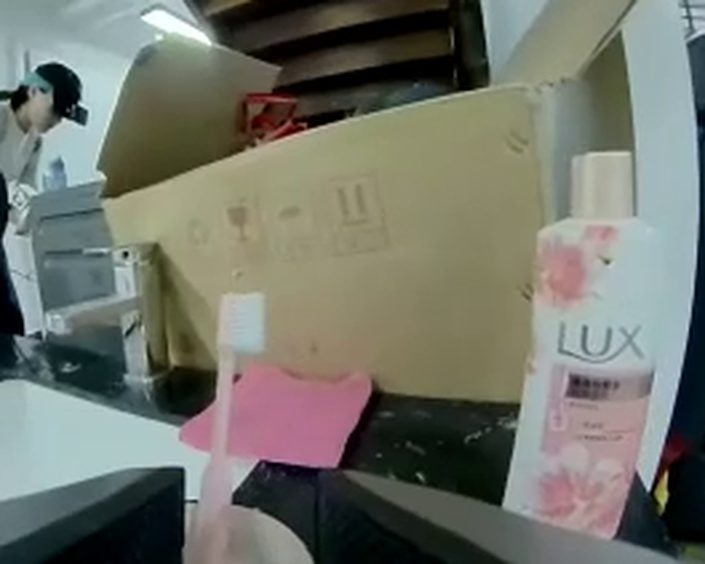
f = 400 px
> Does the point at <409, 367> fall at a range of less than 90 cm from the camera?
Yes
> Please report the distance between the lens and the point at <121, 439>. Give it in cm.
32.5 cm
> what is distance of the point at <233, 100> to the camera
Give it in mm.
682 mm
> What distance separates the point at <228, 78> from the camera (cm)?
61.6 cm
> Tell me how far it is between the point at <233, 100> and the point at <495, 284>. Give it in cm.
57.6 cm
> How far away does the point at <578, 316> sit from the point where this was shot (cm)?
19.5 cm
